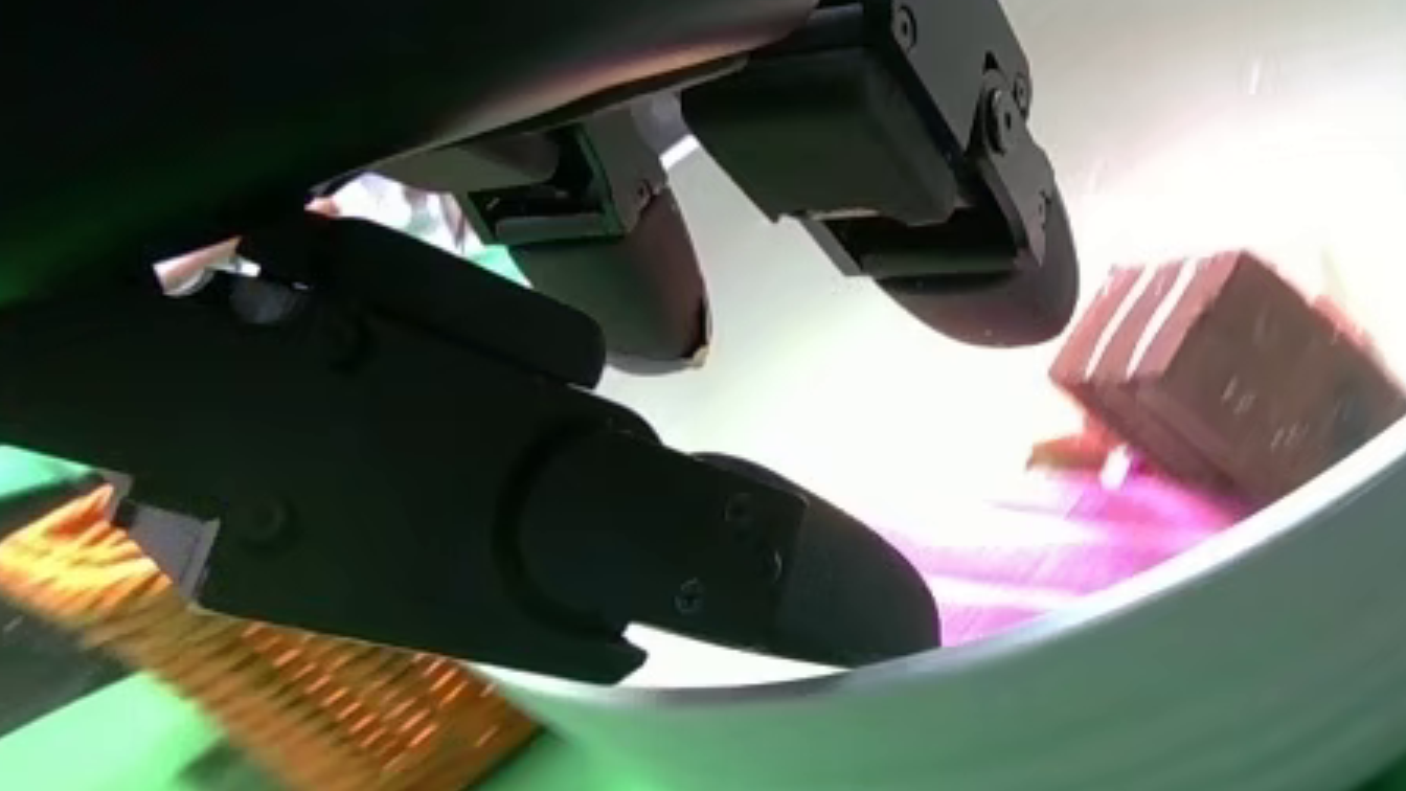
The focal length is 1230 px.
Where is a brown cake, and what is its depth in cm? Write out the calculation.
Pixel: (1225, 365)
Edges: (1160, 470), (1295, 293)
Size in the image = sqrt((1295 - 1160)**2 + (470 - 293)**2) = 223 px
True size ~ 3.8 cm
Depth = focal length * true size / size in the image = 1230 * 3.8 / 223 = 21.0 cm
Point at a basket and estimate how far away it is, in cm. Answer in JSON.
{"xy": [265, 673], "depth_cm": 25.5}
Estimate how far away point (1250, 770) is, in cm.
13.9
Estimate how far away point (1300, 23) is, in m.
0.24
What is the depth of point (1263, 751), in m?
0.14
